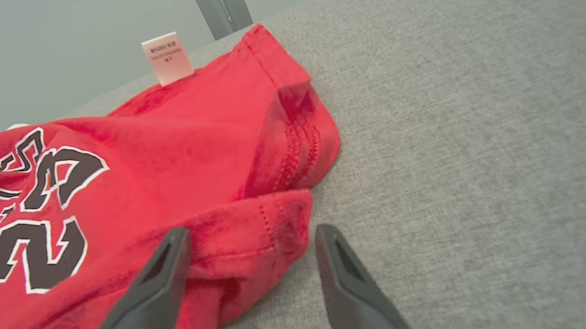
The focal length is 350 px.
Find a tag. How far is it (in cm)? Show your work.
Location: (163, 50)
Edge pixels: (158, 37), (177, 80)
Size in pixels = sqrt((177 - 158)^2 + (80 - 37)^2) = 47 px
Actual size ≈ 3.0 cm
Depth = focal length * actual size / size in pixels = 350 * 3.0 / 47 = 22.3 cm
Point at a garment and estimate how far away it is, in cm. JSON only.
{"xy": [48, 207], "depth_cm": 20.9}
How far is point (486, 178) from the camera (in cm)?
12.0
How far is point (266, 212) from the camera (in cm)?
10.8
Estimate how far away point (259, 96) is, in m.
0.197
